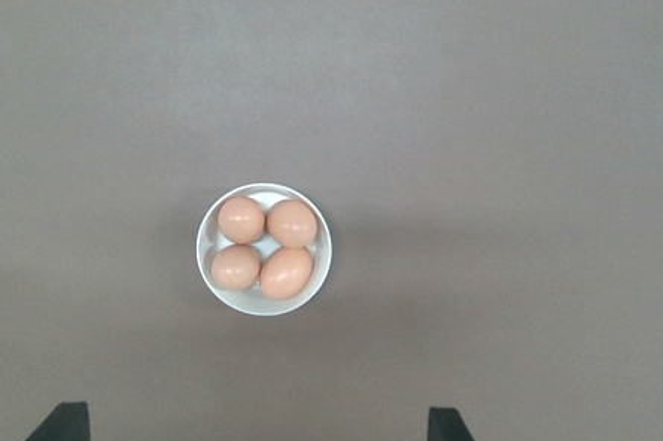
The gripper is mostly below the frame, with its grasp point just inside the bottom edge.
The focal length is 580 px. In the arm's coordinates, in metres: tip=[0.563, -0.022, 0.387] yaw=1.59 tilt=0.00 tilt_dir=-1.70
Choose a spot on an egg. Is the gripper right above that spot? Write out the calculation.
Egg: pixel (292, 224)
Where the gripper would land: (287, 236)
Gap right in the image ≈ 0.004 m
Gap up in the image ≈ 0.011 m
Image right, in the arm's axes = (cos(yaw), sin(yaw)) = (cos(1.59), sin(1.59)) = (-0.019, 1.000)
Image up, in the arm's axes = (-sin(yaw), cos(yaw)) = (-1.000, -0.019)
Move = gap right × image right + gap up × image up = 0.004 × (-0.019, 1.000) + 0.011 × (-1.000, -0.019) = (-0.011, 0.004) m
Target = tip + move = (0.563, -0.022) + (-0.011, 0.004) = (0.552, -0.018) m
Length of the move = √((-0.011)² + 0.004²) = 0.012 m
Lined up (within 0.02 m)? 0.012 < 0.02, so yes
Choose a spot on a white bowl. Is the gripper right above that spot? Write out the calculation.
White bowl: pixel (249, 300)
Where the gripper would land: (287, 236)
Gap right in the image ≈ -0.036 m
Gap up in the image ≈ -0.059 m
Image right, in the arm's axes = (cos(yaw), sin(yaw)) = (cos(1.59), sin(1.59)) = (-0.019, 1.000)
Image up, in the arm's axes = (-sin(yaw), cos(yaw)) = (-1.000, -0.019)
Move = gap right × image right + gap up × image up = -0.036 × (-0.019, 1.000) + (-0.059) × (-1.000, -0.019) = (0.060, -0.035) m
Target = tip + move = (0.563, -0.022) + (0.060, -0.035) = (0.623, -0.057) m
Length of the move = √(0.060² + (-0.035)²) = 0.069 m
Lined up (within 0.02 m)? 0.069 ≥ 0.02, so no
